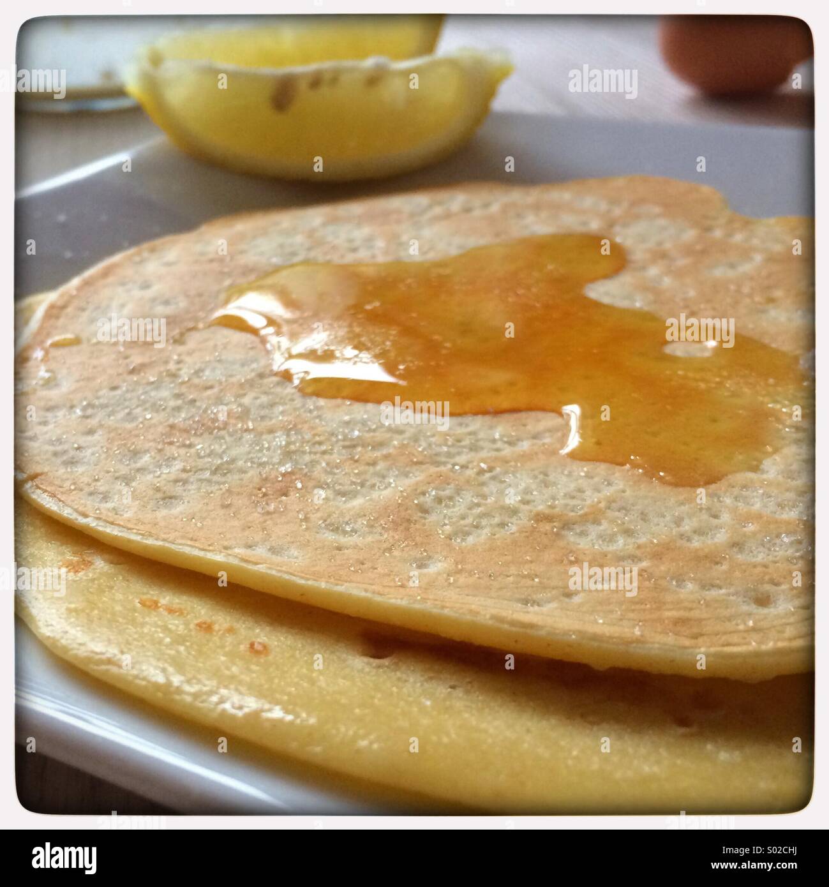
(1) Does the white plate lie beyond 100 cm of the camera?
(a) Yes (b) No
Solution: b
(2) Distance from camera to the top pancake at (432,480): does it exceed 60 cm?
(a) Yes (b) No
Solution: b
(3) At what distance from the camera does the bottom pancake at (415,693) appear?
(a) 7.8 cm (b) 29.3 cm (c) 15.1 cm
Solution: b
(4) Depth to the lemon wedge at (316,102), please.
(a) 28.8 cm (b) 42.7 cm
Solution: b
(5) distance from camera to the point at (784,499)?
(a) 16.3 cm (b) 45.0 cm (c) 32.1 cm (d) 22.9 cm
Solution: c
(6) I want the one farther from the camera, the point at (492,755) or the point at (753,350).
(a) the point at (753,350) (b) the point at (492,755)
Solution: a
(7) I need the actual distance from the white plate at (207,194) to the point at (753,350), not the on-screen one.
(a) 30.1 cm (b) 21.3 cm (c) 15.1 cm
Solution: c
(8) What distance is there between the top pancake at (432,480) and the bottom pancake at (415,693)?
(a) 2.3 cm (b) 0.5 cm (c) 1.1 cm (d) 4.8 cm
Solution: d
